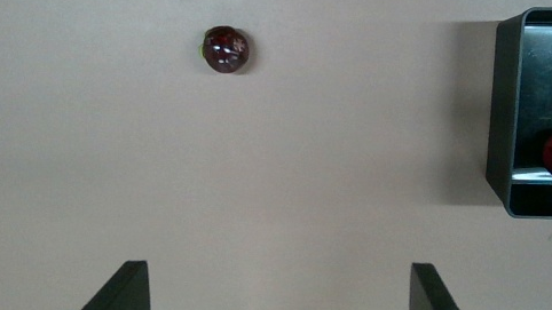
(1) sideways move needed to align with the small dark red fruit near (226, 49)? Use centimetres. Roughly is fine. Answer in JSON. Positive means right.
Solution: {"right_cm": -9}
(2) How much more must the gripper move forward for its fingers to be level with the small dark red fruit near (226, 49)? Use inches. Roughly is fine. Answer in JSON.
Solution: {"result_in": 16}
